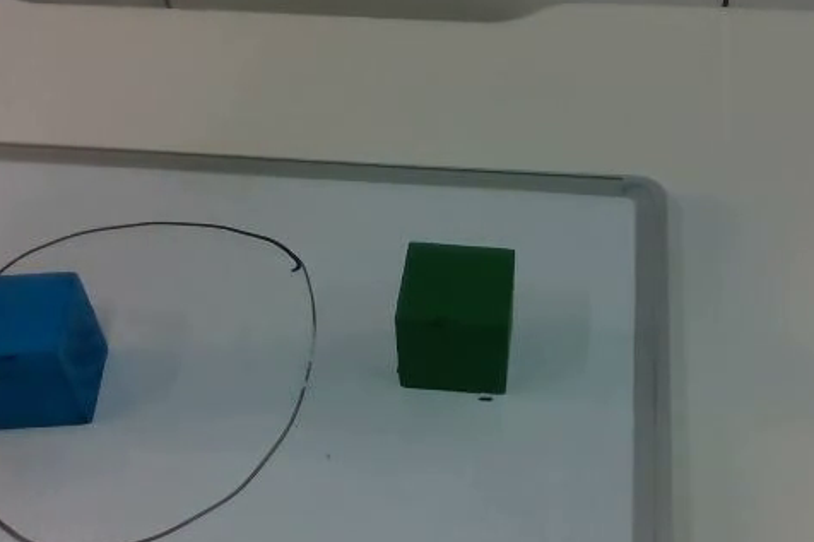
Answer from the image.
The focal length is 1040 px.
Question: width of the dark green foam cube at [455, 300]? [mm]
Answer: approx. 50 millimetres

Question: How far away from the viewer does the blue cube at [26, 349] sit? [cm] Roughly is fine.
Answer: approx. 44 centimetres

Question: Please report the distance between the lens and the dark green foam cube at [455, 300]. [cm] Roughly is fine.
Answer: approx. 46 centimetres

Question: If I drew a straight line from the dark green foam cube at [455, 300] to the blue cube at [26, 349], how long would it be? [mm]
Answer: approx. 182 millimetres

